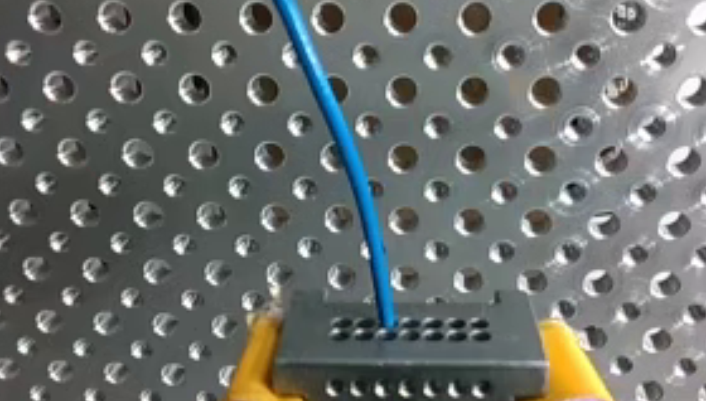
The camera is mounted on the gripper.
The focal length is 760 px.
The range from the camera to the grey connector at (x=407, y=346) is 114 millimetres.
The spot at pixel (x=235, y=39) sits 217 millimetres from the camera.
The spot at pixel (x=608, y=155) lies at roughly 221 millimetres from the camera.
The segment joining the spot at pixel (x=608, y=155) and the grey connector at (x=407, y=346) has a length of 132 millimetres.
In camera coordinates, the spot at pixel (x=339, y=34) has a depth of 212 millimetres.
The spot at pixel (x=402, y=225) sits 235 millimetres from the camera.
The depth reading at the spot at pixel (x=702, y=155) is 211 millimetres.
